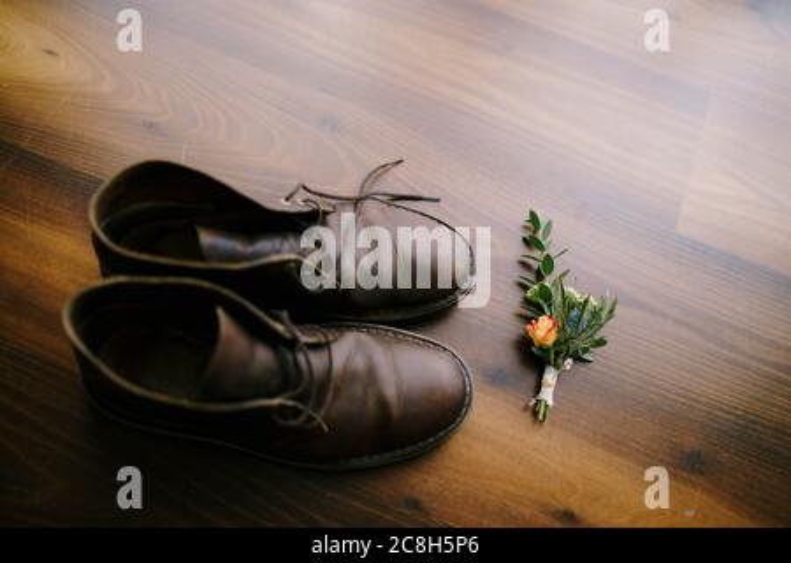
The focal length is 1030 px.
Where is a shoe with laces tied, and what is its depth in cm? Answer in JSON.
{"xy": [261, 373], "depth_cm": 67.5}
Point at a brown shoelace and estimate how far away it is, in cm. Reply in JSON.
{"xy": [304, 382], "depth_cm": 69.3}
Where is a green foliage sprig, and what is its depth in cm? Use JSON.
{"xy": [558, 312], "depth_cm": 78.2}
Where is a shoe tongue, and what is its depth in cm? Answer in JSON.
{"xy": [243, 245], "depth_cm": 71.6}
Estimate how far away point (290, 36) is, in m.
0.872
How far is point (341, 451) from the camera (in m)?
0.729
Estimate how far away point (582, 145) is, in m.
0.857
